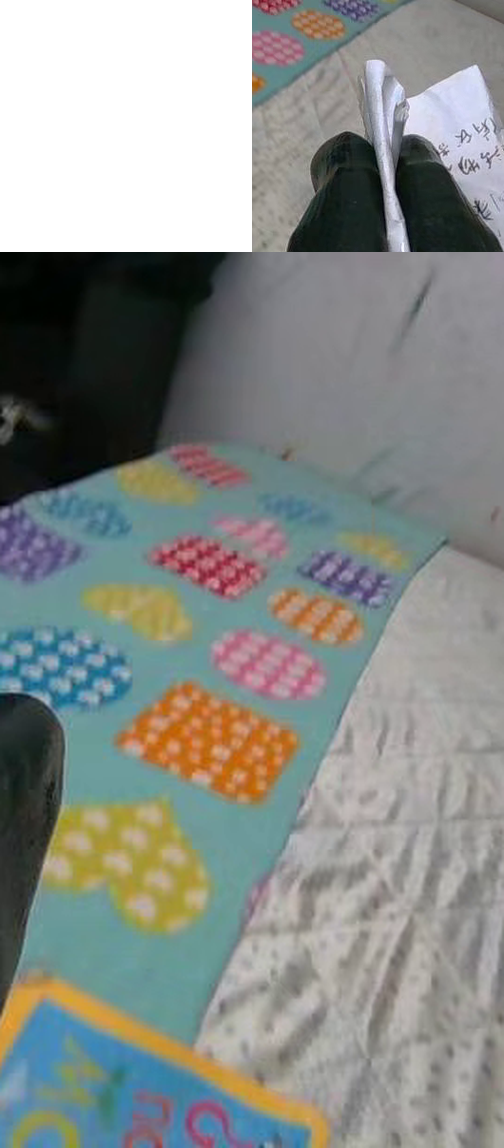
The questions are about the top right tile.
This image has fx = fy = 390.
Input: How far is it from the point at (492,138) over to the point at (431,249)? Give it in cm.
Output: 7 centimetres
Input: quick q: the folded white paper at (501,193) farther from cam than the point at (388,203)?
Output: yes
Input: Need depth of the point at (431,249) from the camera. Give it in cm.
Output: 6 centimetres
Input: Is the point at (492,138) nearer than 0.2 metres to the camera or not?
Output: yes
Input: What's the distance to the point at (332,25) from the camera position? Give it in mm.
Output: 922 millimetres
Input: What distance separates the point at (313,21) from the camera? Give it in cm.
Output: 91 centimetres
